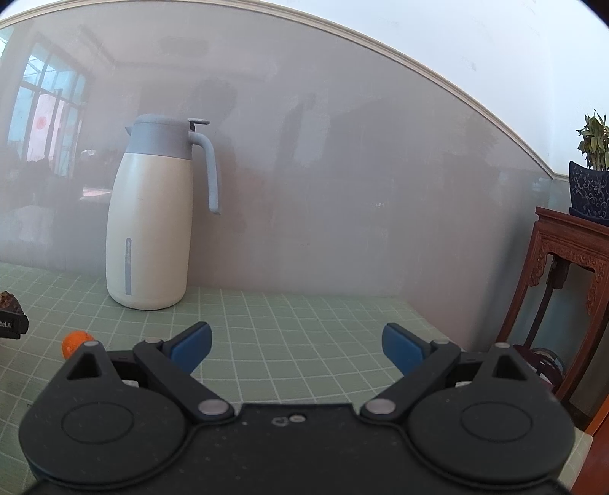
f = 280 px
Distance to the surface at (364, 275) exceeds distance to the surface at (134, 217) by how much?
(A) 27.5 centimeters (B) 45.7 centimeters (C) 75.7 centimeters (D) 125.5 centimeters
A
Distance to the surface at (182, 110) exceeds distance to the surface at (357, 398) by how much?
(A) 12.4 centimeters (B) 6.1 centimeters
A
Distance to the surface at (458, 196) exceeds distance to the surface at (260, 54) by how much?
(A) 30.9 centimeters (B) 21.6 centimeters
B
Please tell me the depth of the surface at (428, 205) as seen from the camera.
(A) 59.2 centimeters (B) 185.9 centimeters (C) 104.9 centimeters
A
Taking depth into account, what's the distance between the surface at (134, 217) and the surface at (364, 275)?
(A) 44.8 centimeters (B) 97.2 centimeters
A
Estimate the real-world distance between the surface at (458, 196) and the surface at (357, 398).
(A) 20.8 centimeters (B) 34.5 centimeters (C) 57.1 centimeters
C
